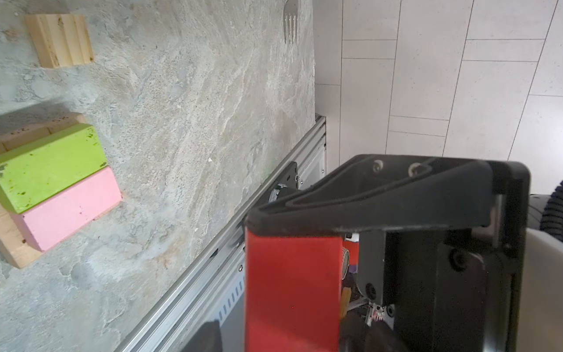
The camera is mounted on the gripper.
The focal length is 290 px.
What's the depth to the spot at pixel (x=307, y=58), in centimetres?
about 61.2 centimetres
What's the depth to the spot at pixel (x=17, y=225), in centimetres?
about 19.2 centimetres
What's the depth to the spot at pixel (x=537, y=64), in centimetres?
about 53.7 centimetres
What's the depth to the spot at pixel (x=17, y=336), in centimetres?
about 21.8 centimetres
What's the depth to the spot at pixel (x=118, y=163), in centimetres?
about 26.6 centimetres
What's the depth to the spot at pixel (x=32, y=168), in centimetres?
about 18.3 centimetres
